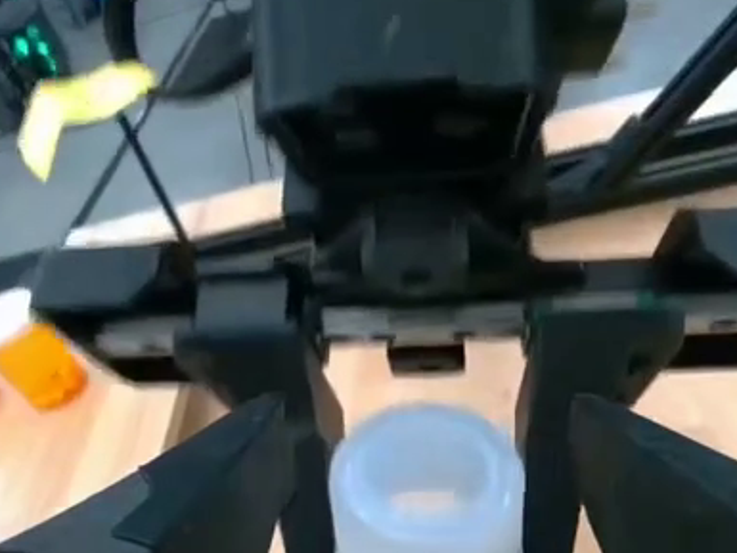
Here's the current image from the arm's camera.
Question: Seen from my wrist camera, is the bottle at column 427, row 467 above or below my line, and how far? Give it in centimetres. Count down as positive.
Answer: +0.2

